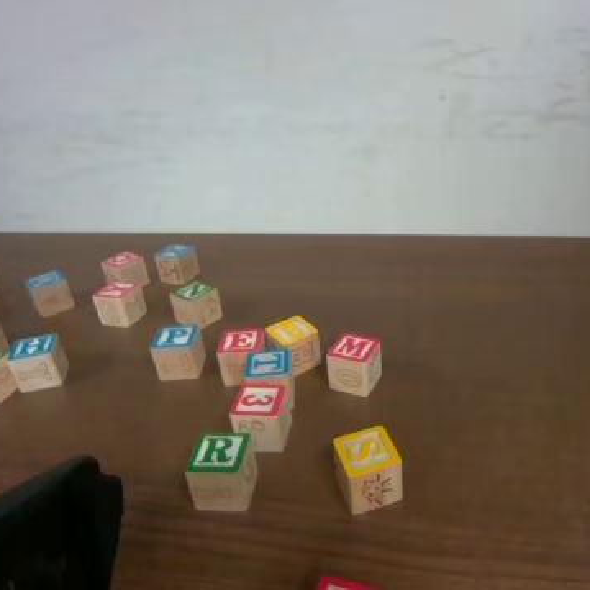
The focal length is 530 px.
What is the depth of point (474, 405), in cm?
36.7
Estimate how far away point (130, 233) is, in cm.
67.7
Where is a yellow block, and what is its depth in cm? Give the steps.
Pixel: (367, 453)
Edge pixels: (341, 458), (391, 443)
Apparent span = sqrt((391 - 341)^2 + (458 - 443)^2) = 52 px
Actual span ≈ 2.9 cm
Distance from the camera = focal length * actual span / apparent span = 530 * 2.9 / 52 = 29.6 cm
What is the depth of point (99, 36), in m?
0.57
